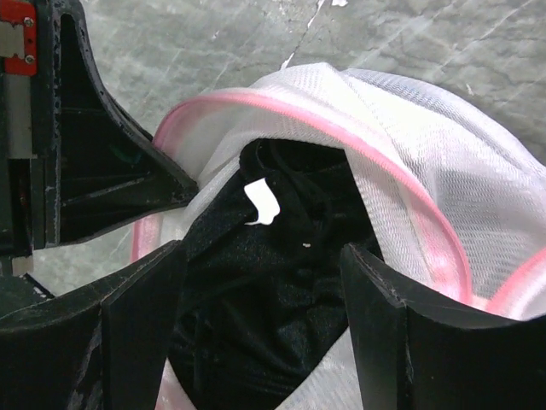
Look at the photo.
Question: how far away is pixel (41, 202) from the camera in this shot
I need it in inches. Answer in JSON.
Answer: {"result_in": 5.5}

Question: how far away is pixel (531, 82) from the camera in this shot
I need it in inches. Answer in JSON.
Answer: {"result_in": 7.1}

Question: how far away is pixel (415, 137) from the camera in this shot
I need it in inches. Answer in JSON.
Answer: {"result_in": 5.6}

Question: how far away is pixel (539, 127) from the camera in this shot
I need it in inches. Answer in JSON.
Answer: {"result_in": 7.1}

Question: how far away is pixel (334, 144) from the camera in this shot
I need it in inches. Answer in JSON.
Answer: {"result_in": 5.4}

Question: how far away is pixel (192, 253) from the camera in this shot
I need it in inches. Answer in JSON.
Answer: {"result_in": 7.2}

